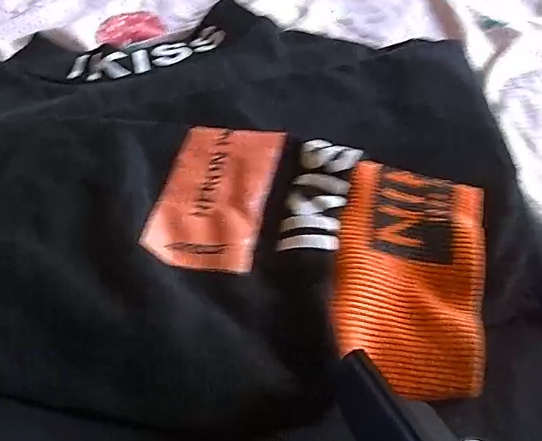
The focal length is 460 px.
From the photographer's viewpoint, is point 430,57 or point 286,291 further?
point 430,57

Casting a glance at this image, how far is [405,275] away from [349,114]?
92 millimetres

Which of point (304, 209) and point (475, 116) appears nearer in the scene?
point (304, 209)

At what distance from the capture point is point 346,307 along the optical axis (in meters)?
0.137

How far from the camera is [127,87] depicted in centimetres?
22.5

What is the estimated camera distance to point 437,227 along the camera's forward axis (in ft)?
0.503

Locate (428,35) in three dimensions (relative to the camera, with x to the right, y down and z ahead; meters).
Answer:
(0.115, -0.123, 0.281)

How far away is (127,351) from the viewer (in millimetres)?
131

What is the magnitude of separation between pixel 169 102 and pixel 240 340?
13.1cm

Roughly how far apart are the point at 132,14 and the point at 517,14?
12.96 inches

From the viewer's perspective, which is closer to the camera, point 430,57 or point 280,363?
point 280,363

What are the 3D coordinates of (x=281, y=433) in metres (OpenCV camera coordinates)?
(0.006, 0.061, 0.122)

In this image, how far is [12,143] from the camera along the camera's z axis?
186 millimetres

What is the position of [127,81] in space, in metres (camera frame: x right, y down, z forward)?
(-0.075, -0.076, 0.228)

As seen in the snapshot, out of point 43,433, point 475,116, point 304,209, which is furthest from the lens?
point 475,116

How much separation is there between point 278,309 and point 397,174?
0.070m

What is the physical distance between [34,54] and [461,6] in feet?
1.064

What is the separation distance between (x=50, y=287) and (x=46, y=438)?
0.053 m

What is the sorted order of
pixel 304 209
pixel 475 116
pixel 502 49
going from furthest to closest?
1. pixel 502 49
2. pixel 475 116
3. pixel 304 209

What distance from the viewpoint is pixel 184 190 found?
0.173 metres

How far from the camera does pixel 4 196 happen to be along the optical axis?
0.548ft

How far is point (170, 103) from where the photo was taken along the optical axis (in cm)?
21.3

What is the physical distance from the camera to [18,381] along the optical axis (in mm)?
124
